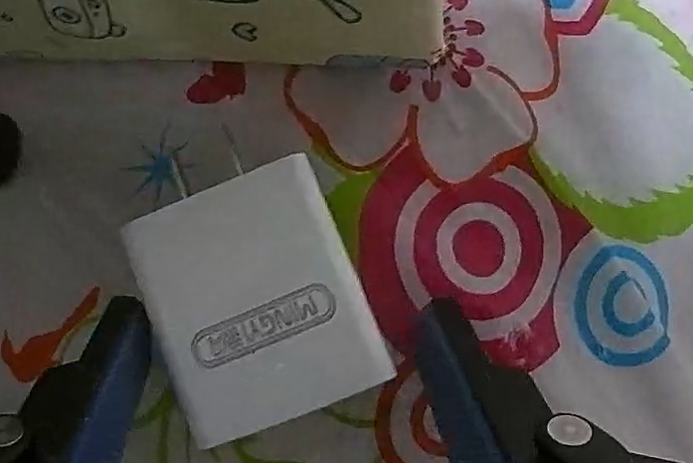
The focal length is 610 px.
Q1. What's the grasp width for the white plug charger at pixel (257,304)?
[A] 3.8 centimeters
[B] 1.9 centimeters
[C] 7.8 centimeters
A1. A

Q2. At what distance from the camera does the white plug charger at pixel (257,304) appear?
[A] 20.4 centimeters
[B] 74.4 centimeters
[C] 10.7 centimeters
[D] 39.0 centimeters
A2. C

